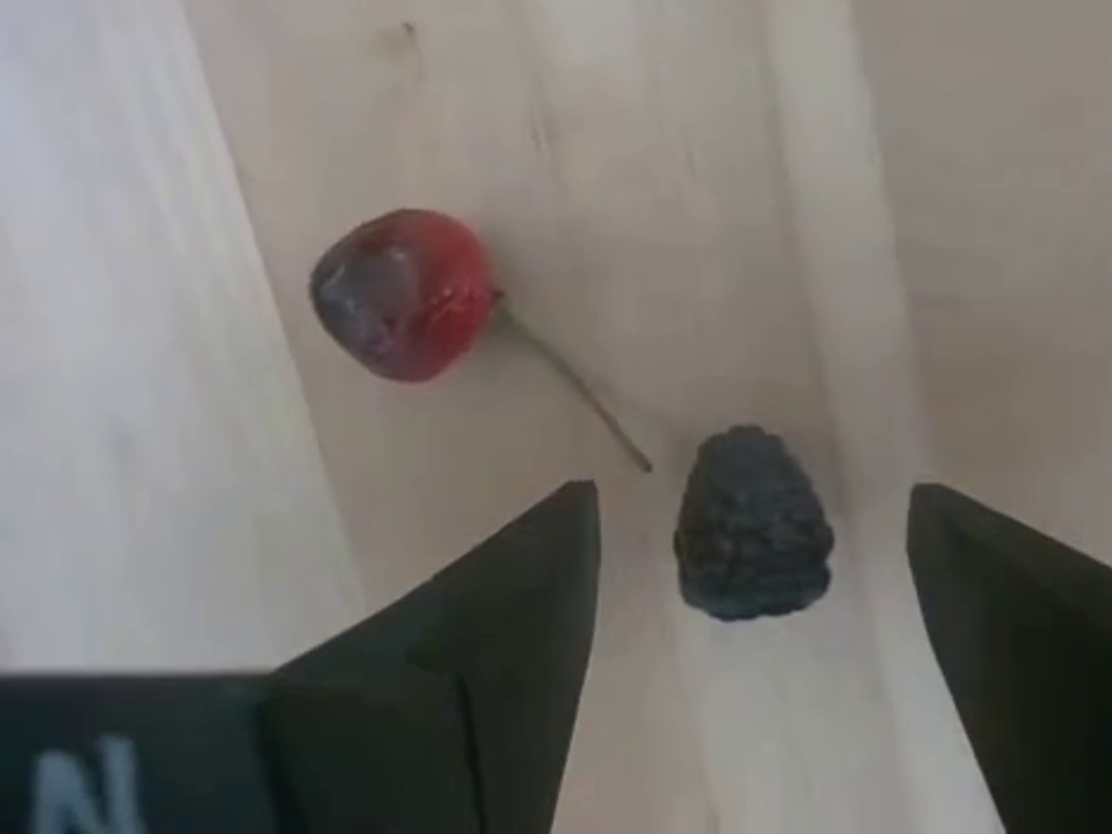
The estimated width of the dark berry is 22mm.
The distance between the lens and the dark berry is 109mm.
